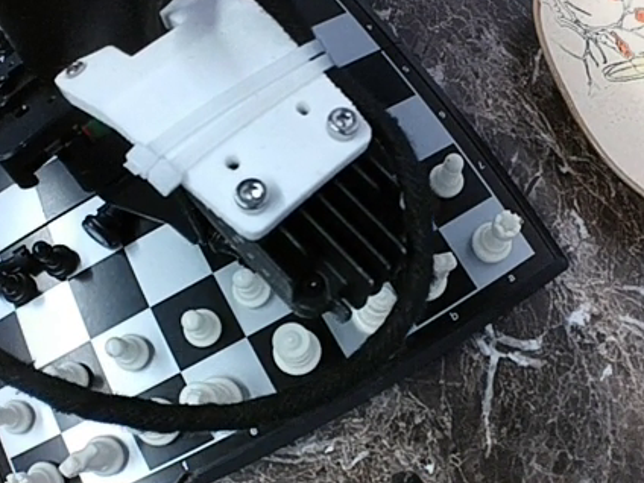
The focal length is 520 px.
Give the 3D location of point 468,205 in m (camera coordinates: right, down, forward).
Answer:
(0.066, -0.016, 0.229)

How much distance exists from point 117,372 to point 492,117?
223 mm

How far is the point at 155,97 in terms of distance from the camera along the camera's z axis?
108 millimetres

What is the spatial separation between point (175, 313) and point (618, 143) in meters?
0.235

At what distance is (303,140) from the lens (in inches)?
4.24

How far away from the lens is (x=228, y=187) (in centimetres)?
10.3

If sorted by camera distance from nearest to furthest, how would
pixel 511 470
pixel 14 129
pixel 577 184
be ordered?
pixel 14 129, pixel 511 470, pixel 577 184

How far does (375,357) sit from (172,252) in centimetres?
14.0

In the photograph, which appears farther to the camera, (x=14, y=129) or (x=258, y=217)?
(x=14, y=129)

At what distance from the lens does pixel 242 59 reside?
111mm

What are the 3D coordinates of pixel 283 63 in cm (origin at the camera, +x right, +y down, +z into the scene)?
(-0.8, -4.0, 11.1)

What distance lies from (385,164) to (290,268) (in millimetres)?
31

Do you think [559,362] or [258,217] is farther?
[559,362]

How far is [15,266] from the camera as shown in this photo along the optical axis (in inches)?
8.42

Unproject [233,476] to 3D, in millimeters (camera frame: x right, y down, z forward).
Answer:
(-38, 102, 208)

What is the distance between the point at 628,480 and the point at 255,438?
6.95 inches

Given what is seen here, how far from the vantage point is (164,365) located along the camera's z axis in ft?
0.682

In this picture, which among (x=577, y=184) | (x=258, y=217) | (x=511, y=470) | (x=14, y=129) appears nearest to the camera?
(x=258, y=217)

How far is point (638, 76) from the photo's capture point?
0.260 m

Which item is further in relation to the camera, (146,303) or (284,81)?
(146,303)

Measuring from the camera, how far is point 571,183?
25.0 cm

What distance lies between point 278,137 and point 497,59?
8.53 inches

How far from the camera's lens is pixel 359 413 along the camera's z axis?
217 mm
